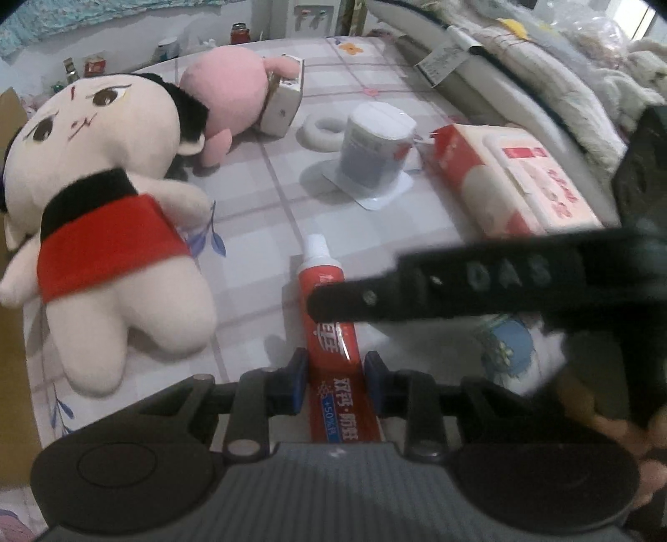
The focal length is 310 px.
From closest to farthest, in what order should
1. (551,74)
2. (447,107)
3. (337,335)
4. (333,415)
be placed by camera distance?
(333,415), (337,335), (551,74), (447,107)

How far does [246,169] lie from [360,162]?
0.310 feet

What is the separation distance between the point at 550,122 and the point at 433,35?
22.1 cm

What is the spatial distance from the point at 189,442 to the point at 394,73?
46.7cm

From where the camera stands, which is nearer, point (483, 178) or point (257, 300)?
point (257, 300)

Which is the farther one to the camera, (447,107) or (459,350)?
(447,107)

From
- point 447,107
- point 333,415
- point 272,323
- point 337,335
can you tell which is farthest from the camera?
point 447,107

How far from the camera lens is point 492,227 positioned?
229 mm

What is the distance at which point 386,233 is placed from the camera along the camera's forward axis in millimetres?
233

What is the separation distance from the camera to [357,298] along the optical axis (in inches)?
3.98

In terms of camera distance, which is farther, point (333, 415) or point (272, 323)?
point (272, 323)

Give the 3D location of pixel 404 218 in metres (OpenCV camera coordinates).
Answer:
(0.055, -0.052, 0.243)

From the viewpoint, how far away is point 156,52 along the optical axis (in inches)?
42.38

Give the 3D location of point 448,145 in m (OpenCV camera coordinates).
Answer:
(0.104, -0.127, 0.255)

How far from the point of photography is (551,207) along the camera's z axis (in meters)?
0.206

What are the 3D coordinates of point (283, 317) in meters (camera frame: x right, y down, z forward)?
(-0.033, 0.022, 0.193)

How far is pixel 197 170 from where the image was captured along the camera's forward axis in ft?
0.771

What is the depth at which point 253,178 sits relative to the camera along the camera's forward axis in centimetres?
23.9

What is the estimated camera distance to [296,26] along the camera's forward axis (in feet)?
3.654

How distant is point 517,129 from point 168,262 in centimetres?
33.6

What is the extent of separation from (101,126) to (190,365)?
15.2 cm

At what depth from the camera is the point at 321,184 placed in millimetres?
245

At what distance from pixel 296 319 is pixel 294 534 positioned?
158mm
